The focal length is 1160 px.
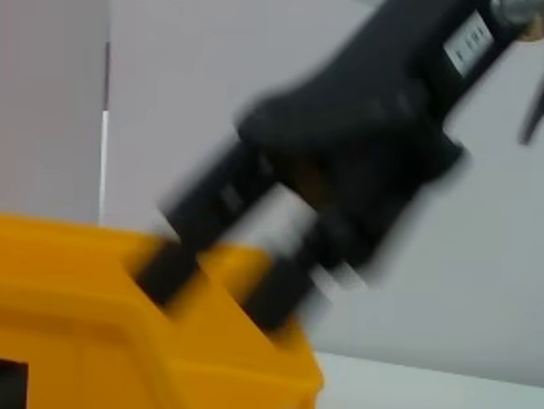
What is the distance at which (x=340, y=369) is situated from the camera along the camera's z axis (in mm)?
799

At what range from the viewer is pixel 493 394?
2.470ft

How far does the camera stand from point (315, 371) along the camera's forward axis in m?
0.546

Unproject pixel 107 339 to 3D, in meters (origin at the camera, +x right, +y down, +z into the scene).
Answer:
(-0.060, 0.050, 0.432)

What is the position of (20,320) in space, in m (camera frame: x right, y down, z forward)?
(-0.094, 0.044, 0.444)

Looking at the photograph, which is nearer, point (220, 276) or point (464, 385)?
point (220, 276)

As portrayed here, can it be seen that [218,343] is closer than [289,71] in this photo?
Yes

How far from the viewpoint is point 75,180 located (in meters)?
0.867

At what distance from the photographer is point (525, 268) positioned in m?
0.804

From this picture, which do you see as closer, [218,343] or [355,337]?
[218,343]

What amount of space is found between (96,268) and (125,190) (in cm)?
32.9

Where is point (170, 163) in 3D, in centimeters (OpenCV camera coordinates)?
(-7.5, -3.0, 88.1)

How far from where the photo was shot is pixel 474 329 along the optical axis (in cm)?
81.9

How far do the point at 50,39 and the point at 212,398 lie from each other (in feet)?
1.178

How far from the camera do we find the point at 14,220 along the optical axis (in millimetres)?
583

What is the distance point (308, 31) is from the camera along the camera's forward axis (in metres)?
0.835

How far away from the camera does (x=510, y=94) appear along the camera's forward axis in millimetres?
794

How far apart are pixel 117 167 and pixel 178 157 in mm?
50

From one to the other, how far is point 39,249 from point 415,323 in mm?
340

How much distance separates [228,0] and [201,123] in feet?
0.294

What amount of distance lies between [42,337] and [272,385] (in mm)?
138
